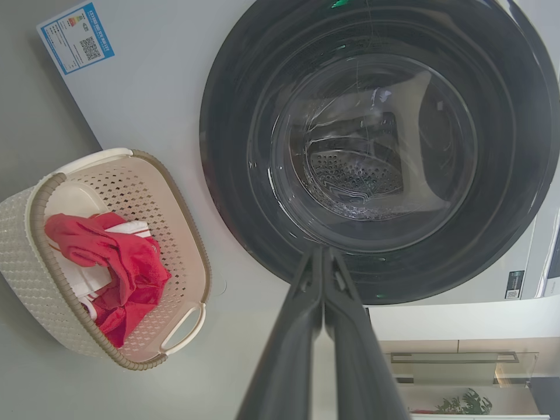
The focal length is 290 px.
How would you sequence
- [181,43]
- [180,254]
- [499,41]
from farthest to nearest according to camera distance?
[180,254] → [181,43] → [499,41]

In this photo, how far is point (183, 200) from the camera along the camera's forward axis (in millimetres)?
494

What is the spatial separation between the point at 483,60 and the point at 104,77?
48.9 cm

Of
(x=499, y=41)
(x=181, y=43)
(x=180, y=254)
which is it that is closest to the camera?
(x=499, y=41)

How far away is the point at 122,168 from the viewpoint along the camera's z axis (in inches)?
17.58

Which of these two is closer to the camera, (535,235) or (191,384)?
(535,235)

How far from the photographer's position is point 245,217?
1.445 feet

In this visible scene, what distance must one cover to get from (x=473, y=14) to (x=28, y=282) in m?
0.527

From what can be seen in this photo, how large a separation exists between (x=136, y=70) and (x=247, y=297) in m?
0.432

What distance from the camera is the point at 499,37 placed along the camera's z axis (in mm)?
262

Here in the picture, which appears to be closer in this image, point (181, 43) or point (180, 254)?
point (181, 43)

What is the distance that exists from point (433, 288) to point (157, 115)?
0.480 metres

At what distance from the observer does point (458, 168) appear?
1.213ft

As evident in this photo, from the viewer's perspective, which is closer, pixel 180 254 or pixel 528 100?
pixel 528 100

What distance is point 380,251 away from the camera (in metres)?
0.443

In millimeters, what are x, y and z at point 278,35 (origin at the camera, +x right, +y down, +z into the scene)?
(-2, -193, 314)

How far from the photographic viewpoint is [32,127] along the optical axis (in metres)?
0.425

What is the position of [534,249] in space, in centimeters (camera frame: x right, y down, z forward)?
(36.5, 5.8, 36.5)

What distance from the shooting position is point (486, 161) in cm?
34.2

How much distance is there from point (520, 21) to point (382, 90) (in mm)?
160

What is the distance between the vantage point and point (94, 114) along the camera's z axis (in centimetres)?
45.5

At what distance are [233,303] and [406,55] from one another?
53.5cm

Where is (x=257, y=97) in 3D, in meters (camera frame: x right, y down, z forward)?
(-0.027, -0.140, 0.360)
